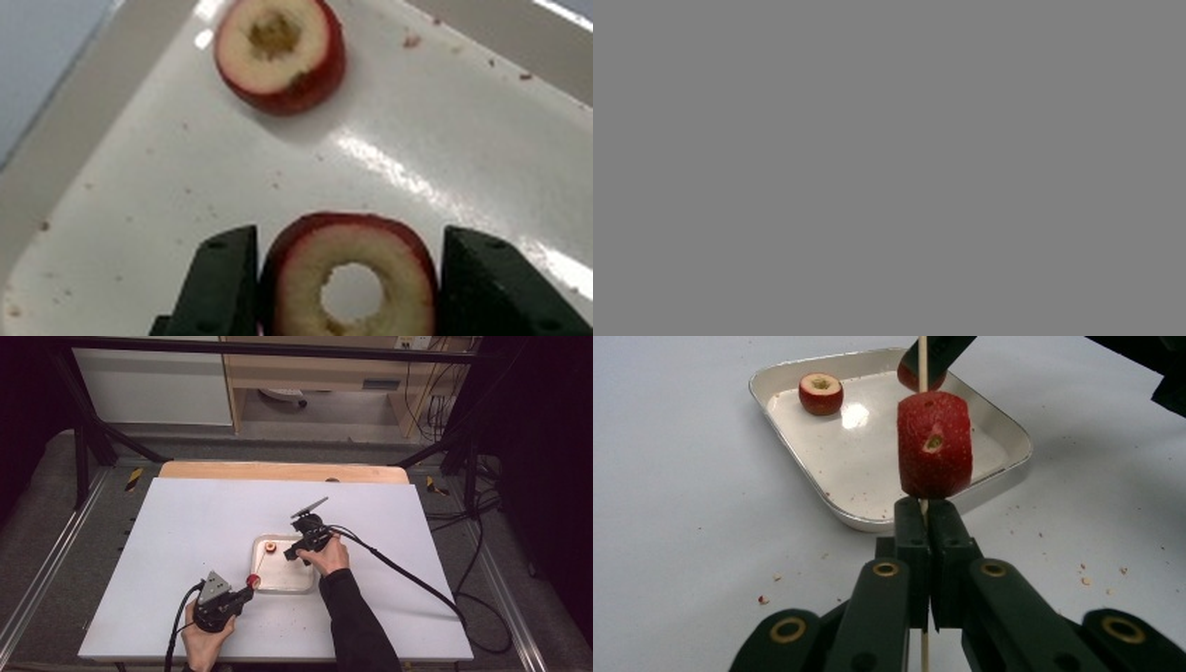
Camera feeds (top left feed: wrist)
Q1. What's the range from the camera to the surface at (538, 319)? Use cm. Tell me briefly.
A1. The camera is 7.0 centimeters from the surface at (538, 319).

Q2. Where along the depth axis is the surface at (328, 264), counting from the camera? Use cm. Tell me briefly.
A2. The camera is 8.4 centimeters from the surface at (328, 264).

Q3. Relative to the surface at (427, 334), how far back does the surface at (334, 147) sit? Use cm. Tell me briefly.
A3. I'd say 7.3 centimeters.

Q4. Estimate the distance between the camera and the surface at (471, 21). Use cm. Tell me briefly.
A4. Estimated at 14.8 centimeters.

